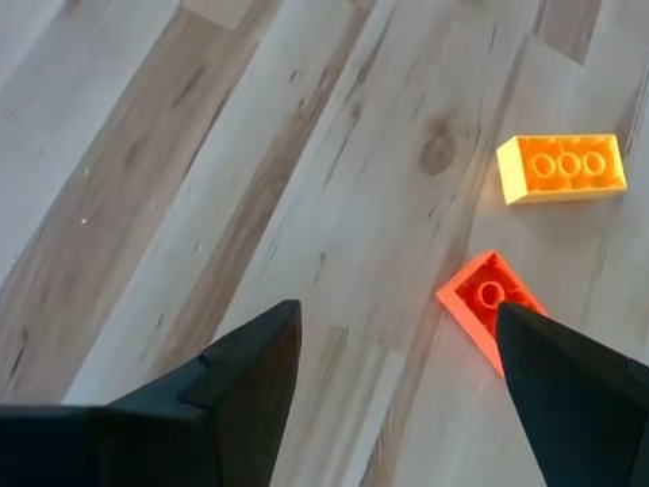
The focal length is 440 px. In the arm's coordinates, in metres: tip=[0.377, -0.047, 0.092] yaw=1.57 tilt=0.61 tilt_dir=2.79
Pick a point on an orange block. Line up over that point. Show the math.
Orange block: at (486, 284)
Spot straight below the gripper: (337, 333)
Gap right in the picture ≈ 0.067 m
Gap up in the picture ≈ 0.023 m
Picture right, in the arm's axes = (cos(yaw), sin(yaw)) = (cos(1.57), sin(1.57)) = (0.001, 1.000)
Picture up, in the arm's axes = (-sin(yaw), cos(yaw)) = (-1.000, 0.001)
Move = gap right * picture right + gap up * picture up = 0.067 * (0.001, 1.000) + 0.023 * (-1.000, 0.001) = (-0.023, 0.067) m
Goal = tip + move = (0.377, -0.047) + (-0.023, 0.067) = (0.354, 0.020) m
Distance to move = sqrt((-0.023)^2 + 0.067^2) = 0.071 m
Lined up already (within 0.02 m)? 0.071 >= 0.02, so no
